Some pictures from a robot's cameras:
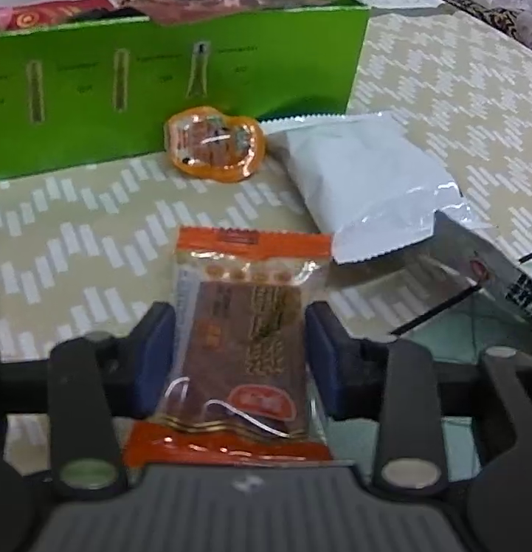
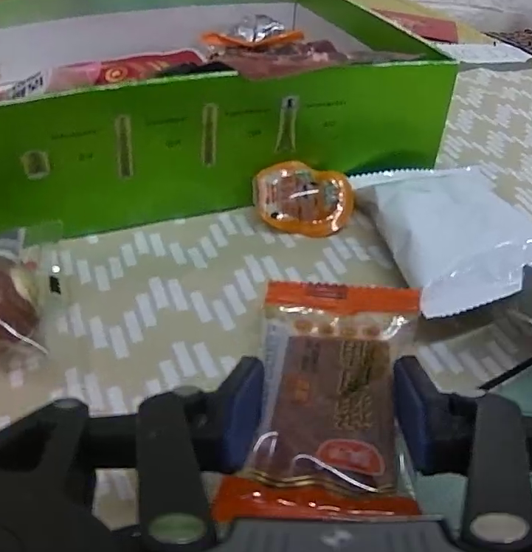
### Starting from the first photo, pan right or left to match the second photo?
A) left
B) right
A

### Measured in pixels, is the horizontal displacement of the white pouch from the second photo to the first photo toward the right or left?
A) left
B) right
A

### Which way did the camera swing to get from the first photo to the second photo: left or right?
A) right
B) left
B

